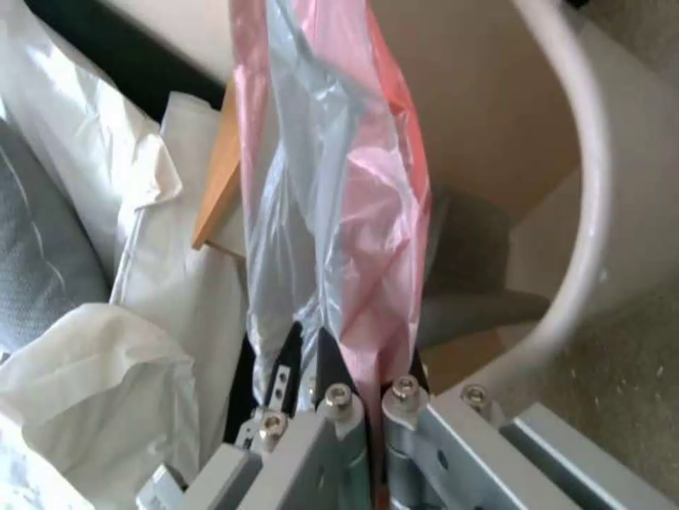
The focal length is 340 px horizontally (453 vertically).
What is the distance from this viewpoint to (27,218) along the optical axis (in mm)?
552

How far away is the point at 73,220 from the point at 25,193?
76mm

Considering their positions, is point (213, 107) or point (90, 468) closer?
point (90, 468)

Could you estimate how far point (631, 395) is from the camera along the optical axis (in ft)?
1.26

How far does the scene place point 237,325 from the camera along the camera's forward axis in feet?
1.94

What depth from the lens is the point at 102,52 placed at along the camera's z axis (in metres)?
0.63

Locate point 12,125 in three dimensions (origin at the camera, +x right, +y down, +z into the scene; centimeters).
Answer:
(-55.4, -16.6, 57.4)

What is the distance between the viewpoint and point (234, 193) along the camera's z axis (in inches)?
15.94

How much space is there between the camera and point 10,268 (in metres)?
0.54

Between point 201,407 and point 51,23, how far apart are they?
1.873 ft

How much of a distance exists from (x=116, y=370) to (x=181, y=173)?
290mm

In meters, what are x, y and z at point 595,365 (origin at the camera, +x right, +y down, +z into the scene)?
(0.315, 0.101, 0.419)

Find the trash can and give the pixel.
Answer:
(594, 177)

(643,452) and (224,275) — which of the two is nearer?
(643,452)

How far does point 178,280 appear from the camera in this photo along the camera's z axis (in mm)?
564

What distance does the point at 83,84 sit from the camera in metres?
0.59

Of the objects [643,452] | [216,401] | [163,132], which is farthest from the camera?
[163,132]

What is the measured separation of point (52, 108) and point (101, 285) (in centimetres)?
24.2
